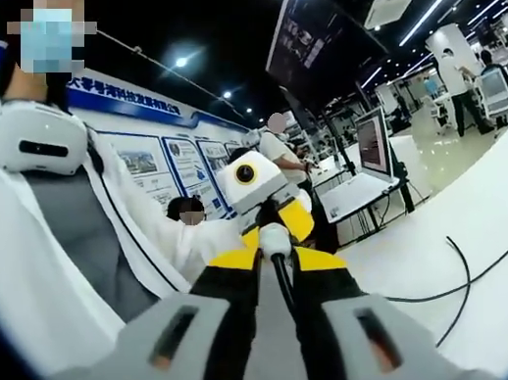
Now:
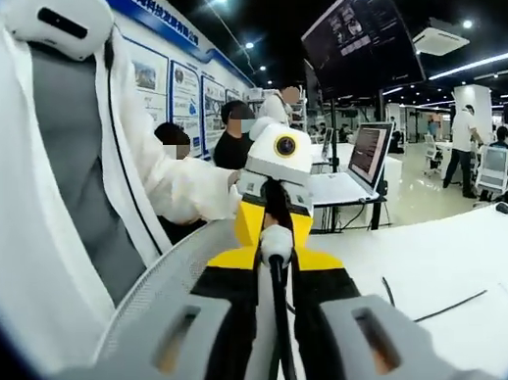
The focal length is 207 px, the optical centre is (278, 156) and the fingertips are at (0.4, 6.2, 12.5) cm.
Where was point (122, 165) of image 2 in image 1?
[142, 251]
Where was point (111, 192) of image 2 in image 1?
[143, 278]
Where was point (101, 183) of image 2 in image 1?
[131, 273]
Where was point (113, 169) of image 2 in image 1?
[137, 258]
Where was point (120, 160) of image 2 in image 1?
[139, 248]
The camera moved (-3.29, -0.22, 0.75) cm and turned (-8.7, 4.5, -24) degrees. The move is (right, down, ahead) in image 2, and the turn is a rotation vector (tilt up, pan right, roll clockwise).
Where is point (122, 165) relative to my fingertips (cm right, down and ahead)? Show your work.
Match in image 1: (142, 251)
Lens distortion: too large to triangulate
Estimated depth ~ 22.0 cm
Right of the camera ~ -21.0 cm
Down from the camera ~ 1.1 cm
Offset = (right, down, depth) - fingertips = (-21.0, 1.1, 22.0) - (0.4, 6.2, 12.5) = (-21.4, -5.1, 9.5) cm
Between the fingers? no
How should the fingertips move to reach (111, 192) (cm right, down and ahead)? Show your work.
Match in image 1: (143, 278)
Lens distortion: too large to triangulate
Estimated depth ~ 18.8 cm
Right of the camera ~ -20.3 cm
Down from the camera ~ 4.4 cm
Offset = (right, down, depth) - fingertips = (-20.3, 4.4, 18.8) - (0.4, 6.2, 12.5) = (-20.7, -1.8, 6.3) cm
Between the fingers? no
